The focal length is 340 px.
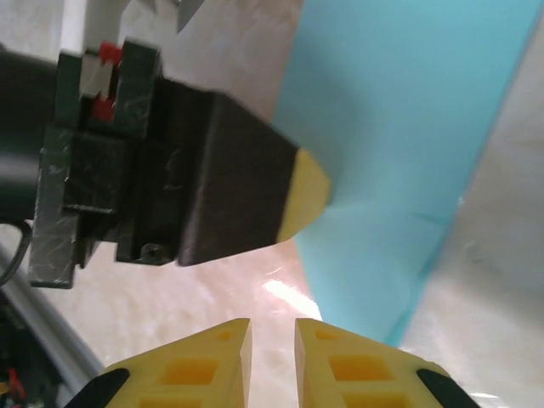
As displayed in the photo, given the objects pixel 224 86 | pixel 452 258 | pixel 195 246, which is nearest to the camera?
pixel 195 246

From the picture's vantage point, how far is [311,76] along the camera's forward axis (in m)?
0.16

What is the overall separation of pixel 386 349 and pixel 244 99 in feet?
0.49

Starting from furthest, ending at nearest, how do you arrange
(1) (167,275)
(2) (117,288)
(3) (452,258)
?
(2) (117,288) > (1) (167,275) > (3) (452,258)

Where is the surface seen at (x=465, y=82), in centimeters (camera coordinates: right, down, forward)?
(7.4, -4.8, 12.6)

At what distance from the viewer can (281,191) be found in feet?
0.38

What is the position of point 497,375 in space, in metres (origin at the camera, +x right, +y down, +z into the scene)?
(0.083, 0.062, 0.122)

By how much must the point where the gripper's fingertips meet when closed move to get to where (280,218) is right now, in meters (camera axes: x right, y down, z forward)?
(0.002, -0.032, 0.026)

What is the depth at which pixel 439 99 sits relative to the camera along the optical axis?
13.1 centimetres

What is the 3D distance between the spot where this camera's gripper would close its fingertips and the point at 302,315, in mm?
76

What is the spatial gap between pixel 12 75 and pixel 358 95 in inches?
4.90

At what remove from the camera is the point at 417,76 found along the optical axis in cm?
13.5

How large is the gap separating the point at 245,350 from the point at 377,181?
0.10 meters

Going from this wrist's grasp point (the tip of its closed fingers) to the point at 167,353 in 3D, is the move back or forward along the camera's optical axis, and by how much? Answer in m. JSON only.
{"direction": "back", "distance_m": 0.023}

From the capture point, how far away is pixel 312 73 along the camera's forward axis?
16.1cm

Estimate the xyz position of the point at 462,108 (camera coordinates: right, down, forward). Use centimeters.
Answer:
(7.3, -3.8, 12.7)

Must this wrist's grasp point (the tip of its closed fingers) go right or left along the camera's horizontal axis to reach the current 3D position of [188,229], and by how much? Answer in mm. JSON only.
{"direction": "left", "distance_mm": 27}

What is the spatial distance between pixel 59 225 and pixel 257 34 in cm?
14.2

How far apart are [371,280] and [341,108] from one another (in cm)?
7.9

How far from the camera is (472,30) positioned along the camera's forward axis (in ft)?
0.41

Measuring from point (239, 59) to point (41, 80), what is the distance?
113 millimetres

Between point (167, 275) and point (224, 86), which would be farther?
point (167, 275)

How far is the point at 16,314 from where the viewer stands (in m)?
0.33

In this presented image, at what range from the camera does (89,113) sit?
0.293 ft

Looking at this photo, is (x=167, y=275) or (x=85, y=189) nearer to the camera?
(x=85, y=189)

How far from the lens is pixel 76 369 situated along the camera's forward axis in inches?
11.20

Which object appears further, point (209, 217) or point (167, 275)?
point (167, 275)
